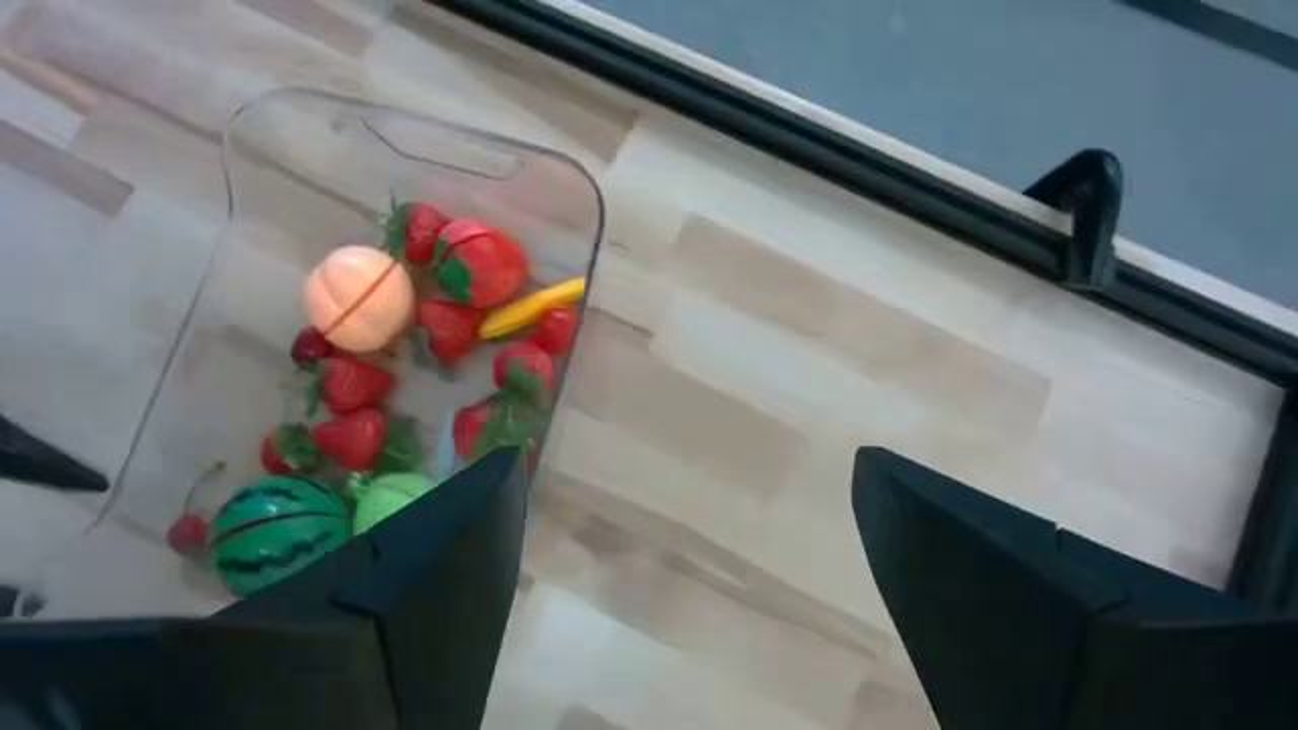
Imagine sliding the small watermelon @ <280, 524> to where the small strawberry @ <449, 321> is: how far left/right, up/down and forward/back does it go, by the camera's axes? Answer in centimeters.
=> right 6.2, then up 9.3, then forward 4.6
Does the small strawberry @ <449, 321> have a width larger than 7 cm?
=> No.
